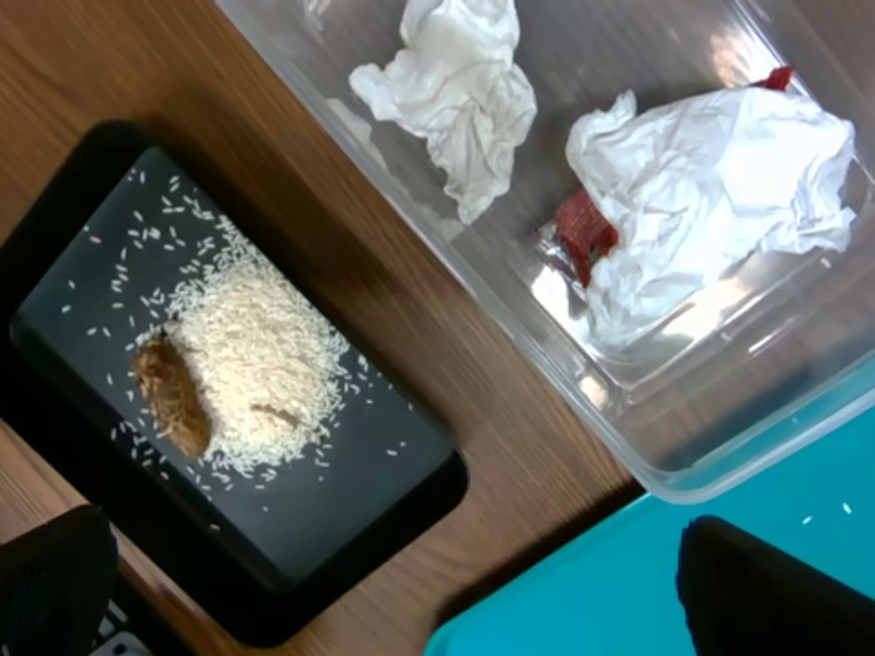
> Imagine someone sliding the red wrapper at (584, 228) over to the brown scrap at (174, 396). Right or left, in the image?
left
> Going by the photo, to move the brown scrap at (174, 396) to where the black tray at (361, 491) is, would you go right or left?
right
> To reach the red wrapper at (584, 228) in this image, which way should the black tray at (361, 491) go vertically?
up
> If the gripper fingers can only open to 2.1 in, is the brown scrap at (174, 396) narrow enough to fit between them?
Yes
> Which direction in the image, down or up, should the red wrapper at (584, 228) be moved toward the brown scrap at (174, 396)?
down
